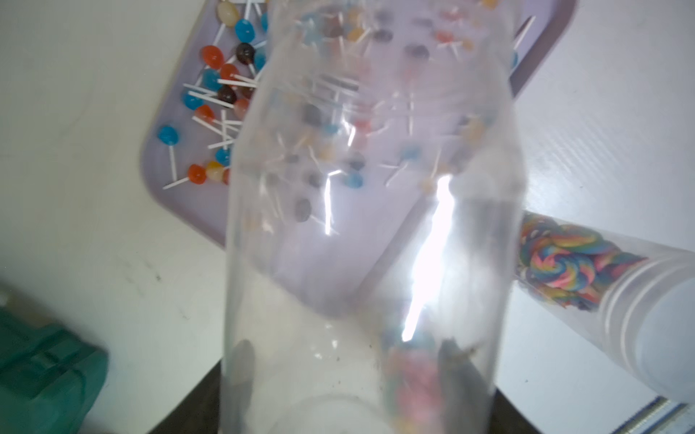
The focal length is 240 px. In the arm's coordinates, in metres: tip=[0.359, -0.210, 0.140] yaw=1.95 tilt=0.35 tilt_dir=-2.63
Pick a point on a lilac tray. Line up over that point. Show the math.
Lilac tray: at (194, 202)
Spot straight below the gripper: (353, 257)
Error right in the image ≈ -0.142 m
Error up in the image ≈ 0.048 m
Image right, in the arm's axes = (cos(yaw), sin(yaw)) = (cos(1.95), sin(1.95)) = (-0.370, 0.929)
Image up, in the arm's axes = (-sin(yaw), cos(yaw)) = (-0.929, -0.370)
Move = error right * image right + error up * image up = -0.142 * (-0.370, 0.929) + 0.048 * (-0.929, -0.370) = (0.008, -0.150) m
New position = tip + move = (0.359, -0.210) + (0.008, -0.150) = (0.367, -0.360) m
Length of the move = sqrt(0.008^2 + (-0.150)^2) = 0.150 m
Lined up before moving (within 0.02 m)? 0.150 >= 0.02, so no
